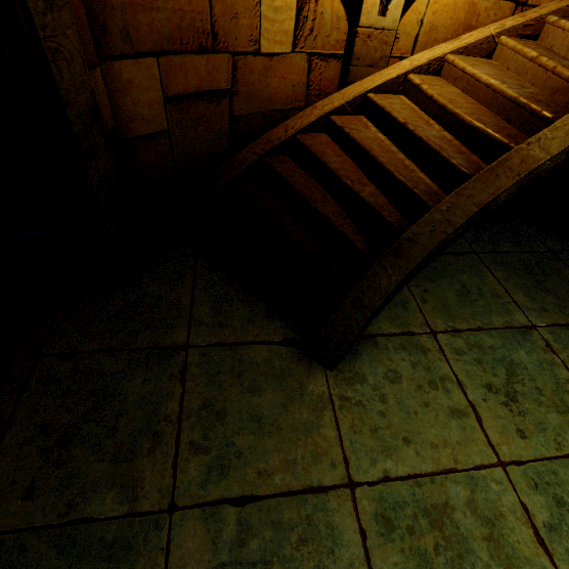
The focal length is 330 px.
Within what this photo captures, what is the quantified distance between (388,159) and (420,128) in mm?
406

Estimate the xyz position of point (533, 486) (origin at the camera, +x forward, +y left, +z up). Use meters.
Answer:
(2.29, -1.71, -1.38)

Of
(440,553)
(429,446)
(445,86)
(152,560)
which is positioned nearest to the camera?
(152,560)

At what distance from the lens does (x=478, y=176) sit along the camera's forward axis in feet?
7.71

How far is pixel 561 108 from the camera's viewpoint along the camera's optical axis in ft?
7.75

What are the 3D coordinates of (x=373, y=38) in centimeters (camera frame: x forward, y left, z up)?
(351, -99, 276)

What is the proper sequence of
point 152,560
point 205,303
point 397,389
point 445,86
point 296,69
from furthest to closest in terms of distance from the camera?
1. point 296,69
2. point 445,86
3. point 205,303
4. point 397,389
5. point 152,560

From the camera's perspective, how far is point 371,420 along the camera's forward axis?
250 cm

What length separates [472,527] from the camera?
211 centimetres

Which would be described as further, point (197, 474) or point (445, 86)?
point (445, 86)

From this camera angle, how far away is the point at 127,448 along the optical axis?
2.24 meters

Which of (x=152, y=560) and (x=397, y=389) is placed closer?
(x=152, y=560)

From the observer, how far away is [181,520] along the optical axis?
201 centimetres

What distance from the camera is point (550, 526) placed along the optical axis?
2146 millimetres

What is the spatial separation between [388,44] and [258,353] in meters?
3.69

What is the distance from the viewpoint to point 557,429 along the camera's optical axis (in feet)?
8.47

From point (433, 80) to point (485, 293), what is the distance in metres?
2.42

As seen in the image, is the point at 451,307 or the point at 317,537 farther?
the point at 451,307

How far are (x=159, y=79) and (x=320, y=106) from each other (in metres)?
1.82

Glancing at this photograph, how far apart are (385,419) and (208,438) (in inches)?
51.3

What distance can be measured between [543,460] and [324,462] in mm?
1617

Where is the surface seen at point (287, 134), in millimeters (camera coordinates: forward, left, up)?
(3737, -33, 1758)

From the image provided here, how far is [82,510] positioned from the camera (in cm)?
200
